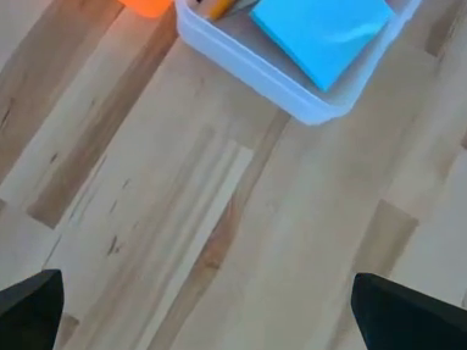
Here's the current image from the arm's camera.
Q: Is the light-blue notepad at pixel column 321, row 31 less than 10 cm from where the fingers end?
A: No
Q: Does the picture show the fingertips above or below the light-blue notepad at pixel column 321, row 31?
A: Below
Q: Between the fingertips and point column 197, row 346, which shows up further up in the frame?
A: The fingertips
